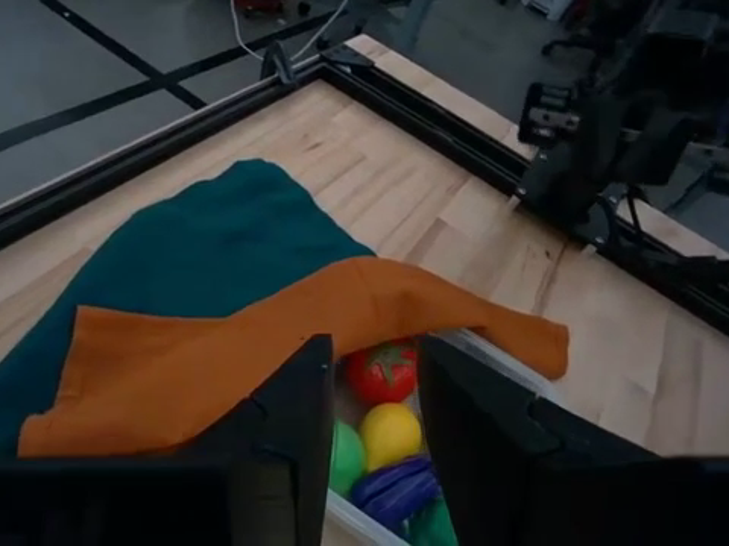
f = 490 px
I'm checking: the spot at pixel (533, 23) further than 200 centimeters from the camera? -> Yes.
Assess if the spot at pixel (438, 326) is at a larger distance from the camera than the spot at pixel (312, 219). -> No.
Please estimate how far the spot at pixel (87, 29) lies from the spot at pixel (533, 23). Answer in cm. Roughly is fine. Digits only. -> 330
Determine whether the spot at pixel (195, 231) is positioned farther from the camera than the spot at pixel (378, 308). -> Yes.
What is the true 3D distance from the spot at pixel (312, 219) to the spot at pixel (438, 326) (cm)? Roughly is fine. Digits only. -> 19
